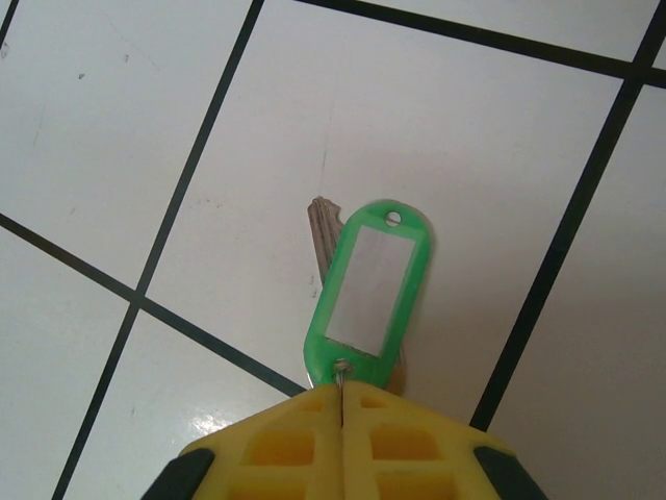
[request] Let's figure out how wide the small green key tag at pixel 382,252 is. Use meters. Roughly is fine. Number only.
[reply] 0.02
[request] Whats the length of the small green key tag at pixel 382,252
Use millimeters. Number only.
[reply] 41
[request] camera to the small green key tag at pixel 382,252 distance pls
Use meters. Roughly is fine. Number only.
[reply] 0.10
